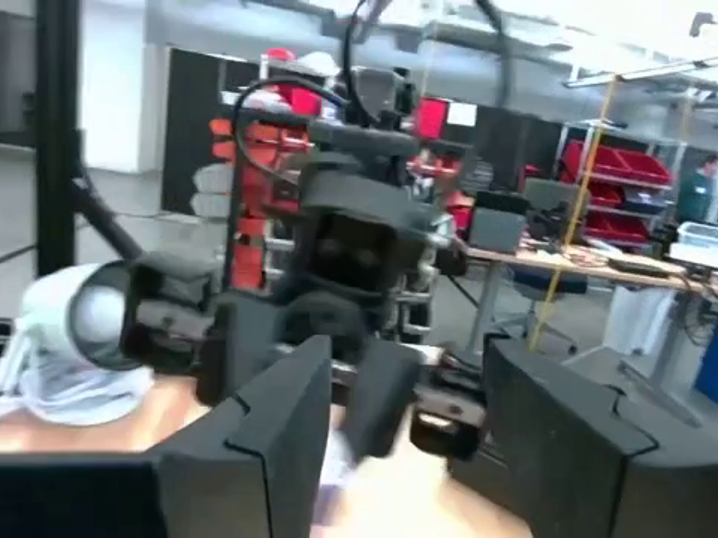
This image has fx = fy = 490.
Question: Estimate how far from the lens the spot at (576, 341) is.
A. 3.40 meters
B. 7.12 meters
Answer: A

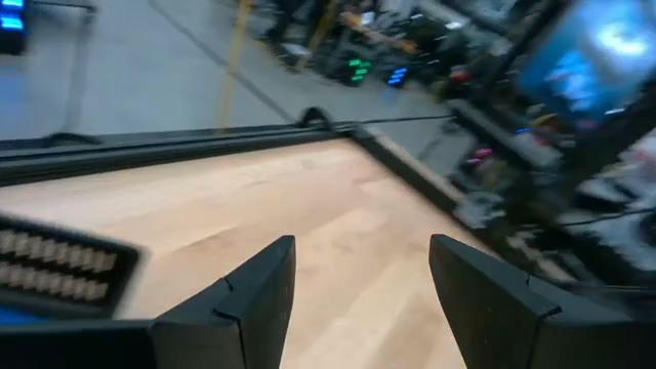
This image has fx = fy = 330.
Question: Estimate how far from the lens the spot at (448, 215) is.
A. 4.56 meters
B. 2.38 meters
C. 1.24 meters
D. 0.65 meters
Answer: D

